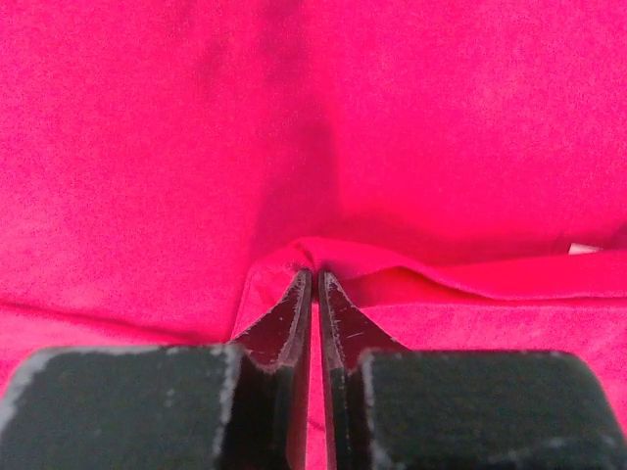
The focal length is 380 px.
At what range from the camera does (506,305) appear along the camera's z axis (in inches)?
6.16

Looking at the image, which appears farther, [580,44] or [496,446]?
[580,44]

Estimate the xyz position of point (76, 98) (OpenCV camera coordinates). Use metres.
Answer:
(-0.103, -0.060, 0.160)

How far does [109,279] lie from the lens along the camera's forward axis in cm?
18.7

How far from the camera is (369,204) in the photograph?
0.16 metres

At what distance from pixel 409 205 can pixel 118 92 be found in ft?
0.44

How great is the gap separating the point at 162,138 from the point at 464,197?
133mm

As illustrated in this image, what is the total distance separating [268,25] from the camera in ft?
0.48

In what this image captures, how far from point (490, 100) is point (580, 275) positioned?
0.08m

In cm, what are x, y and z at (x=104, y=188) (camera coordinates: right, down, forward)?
(-9.8, -2.3, 17.3)

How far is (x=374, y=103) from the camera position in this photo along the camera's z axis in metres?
0.15

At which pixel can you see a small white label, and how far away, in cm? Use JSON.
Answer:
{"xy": [585, 249], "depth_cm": 15.8}

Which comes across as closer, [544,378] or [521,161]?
[544,378]

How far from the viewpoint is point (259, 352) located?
73 mm

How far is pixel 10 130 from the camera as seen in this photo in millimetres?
165

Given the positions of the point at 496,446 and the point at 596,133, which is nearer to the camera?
the point at 496,446

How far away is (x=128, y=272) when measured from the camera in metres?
0.18

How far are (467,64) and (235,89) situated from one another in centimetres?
9.3
